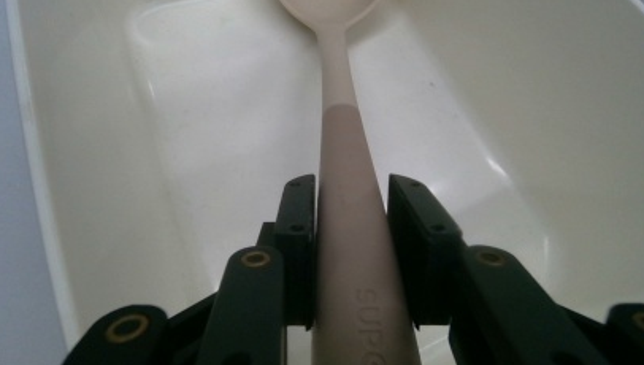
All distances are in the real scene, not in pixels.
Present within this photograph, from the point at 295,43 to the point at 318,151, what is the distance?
8.0 centimetres

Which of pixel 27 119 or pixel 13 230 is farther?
pixel 13 230

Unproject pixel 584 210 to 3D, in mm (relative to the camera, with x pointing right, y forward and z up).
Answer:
(129, 169, -14)

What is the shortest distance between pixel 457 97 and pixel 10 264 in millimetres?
253

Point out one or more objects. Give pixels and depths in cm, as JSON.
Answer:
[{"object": "tub wall", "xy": [536, 113], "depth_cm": 17.9}]

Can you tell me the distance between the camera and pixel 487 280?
62 millimetres

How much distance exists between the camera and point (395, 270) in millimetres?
77

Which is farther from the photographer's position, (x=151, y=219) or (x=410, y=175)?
(x=410, y=175)

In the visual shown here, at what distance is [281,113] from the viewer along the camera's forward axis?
0.660 ft

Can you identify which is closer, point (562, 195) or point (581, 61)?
point (581, 61)

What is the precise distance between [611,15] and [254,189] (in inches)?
6.80

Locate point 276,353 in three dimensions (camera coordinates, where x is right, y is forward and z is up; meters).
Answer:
(-0.006, 0.047, -0.024)

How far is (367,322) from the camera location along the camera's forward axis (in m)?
0.064

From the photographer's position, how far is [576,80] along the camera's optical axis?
157 mm

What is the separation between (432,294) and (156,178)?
148 millimetres

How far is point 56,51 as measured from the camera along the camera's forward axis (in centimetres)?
10.7

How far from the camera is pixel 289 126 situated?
0.199 m

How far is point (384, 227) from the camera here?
8.5 centimetres
